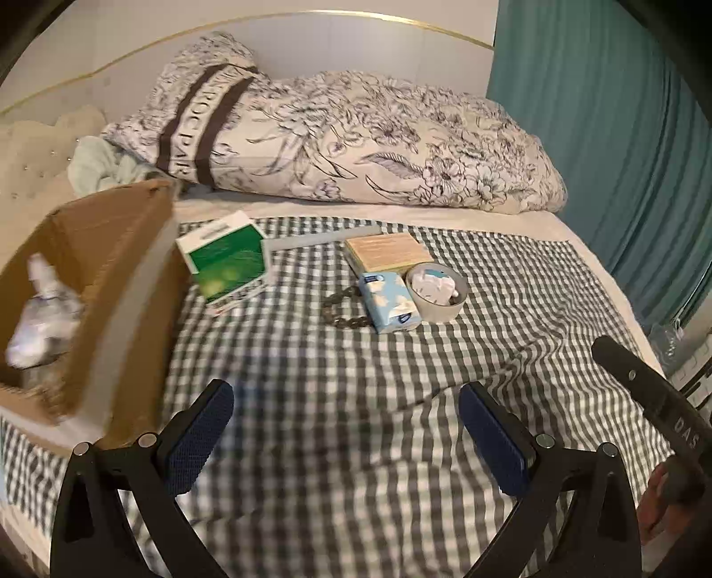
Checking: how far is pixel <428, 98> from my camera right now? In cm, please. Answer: 58.5 cm
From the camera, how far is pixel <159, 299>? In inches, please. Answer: 8.9 in
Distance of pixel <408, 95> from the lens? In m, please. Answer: 0.571 m
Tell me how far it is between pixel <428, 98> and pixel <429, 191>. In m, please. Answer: 0.374 m
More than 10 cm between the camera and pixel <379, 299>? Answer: Yes
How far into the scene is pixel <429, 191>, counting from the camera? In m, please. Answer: 0.495 m
